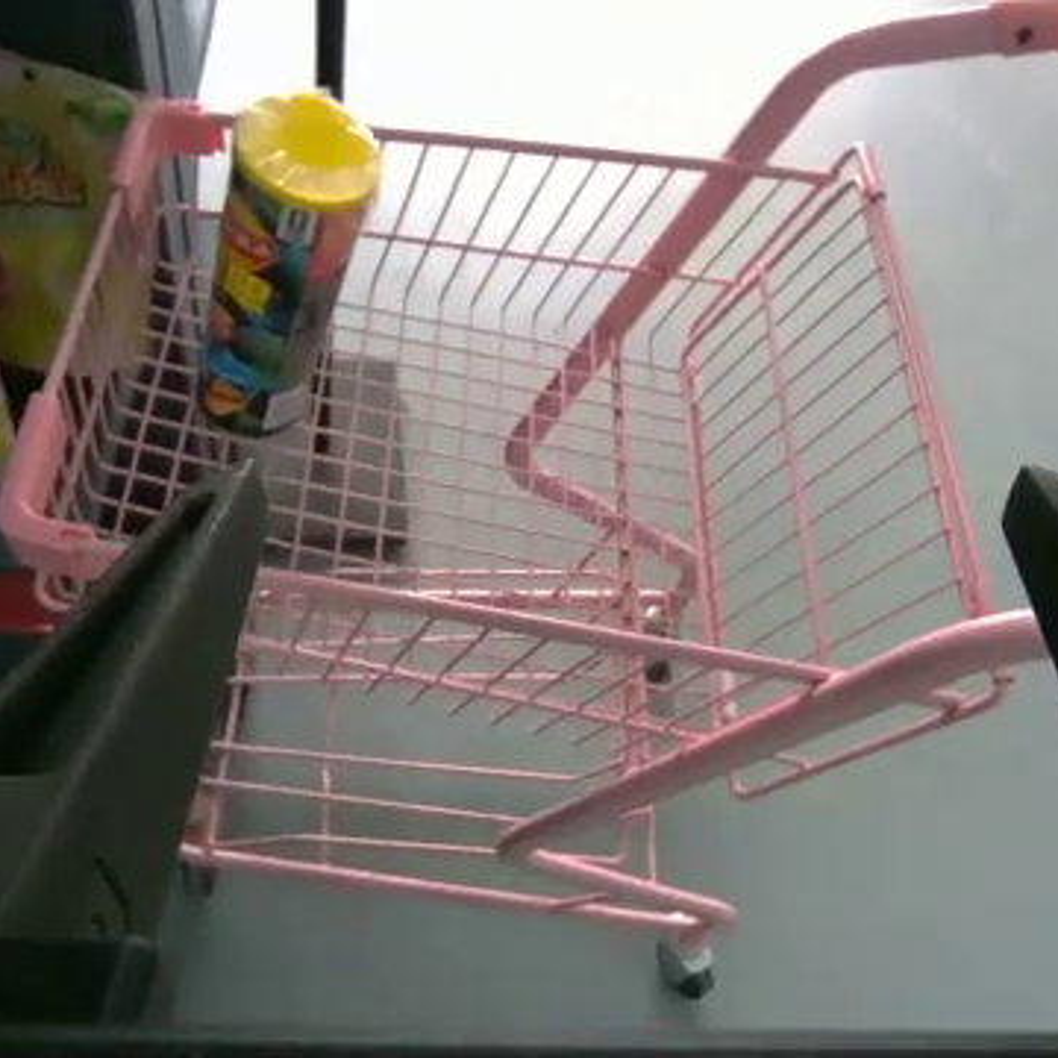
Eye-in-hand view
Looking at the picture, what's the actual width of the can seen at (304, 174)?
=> Around 6.2 centimeters
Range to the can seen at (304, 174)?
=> Around 44.3 centimeters
